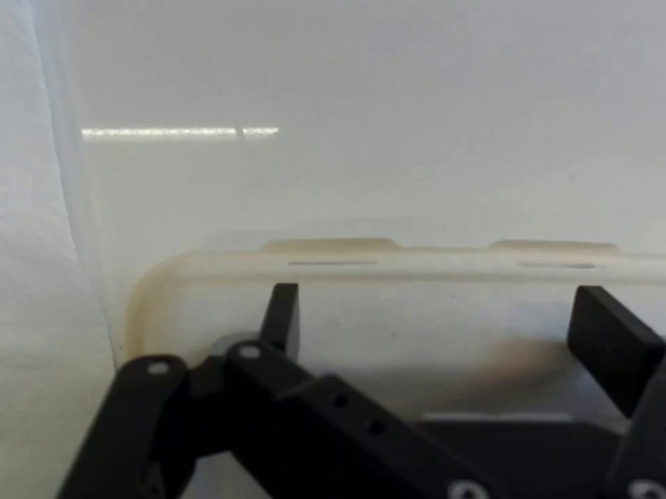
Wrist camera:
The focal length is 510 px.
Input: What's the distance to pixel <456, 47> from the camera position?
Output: about 7.6 inches
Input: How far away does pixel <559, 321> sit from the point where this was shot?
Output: about 6.4 inches
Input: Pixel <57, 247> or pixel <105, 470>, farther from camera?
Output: pixel <57, 247>
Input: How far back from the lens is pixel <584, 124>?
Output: about 7.9 inches
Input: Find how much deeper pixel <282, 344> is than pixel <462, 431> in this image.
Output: about 1.3 inches
